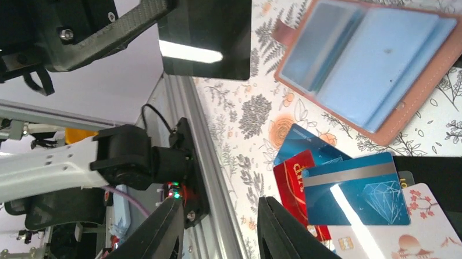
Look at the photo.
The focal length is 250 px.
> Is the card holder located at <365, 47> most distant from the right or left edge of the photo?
left
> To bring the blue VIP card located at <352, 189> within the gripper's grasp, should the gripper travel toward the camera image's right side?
yes
